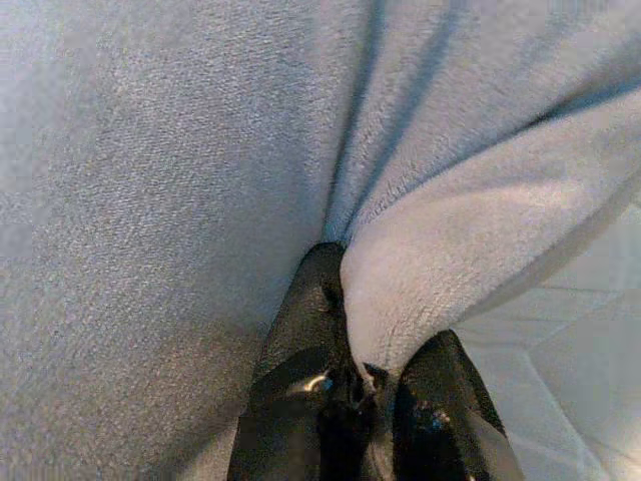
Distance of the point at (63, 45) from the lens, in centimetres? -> 7 centimetres
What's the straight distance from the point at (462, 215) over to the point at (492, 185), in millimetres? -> 8 millimetres
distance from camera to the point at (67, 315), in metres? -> 0.06 metres
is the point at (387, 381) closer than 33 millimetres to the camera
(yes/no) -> No
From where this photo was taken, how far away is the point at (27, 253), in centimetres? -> 6 centimetres
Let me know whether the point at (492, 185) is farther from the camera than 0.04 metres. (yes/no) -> Yes
